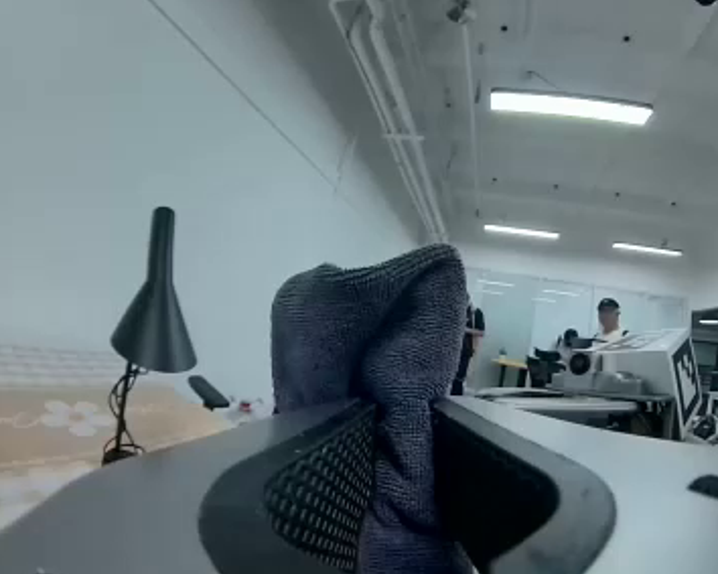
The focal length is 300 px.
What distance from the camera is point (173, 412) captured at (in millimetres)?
850

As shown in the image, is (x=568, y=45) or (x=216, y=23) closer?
(x=216, y=23)

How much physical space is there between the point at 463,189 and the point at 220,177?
4.235 metres

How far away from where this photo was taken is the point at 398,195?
159.52 inches

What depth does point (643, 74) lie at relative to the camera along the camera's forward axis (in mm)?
1568

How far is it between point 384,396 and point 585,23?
9.714ft

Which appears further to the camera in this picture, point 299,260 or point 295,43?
point 299,260

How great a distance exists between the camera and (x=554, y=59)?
1.886 metres

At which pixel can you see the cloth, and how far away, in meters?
(382, 433), 0.102 meters

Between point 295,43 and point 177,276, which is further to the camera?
point 295,43

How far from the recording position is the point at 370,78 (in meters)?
1.855

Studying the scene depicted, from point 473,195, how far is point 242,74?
4.269 metres

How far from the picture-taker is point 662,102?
1.725m

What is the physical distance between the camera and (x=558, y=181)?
382.7 cm

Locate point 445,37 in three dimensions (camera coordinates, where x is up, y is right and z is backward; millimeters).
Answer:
(2246, 730, -2131)

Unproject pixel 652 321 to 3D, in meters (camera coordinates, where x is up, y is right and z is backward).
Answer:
(-0.766, 4.870, -3.828)

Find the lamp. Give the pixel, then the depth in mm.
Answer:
(157, 313), 471 mm

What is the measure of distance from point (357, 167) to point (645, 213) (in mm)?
4511

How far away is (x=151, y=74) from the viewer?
1000 mm
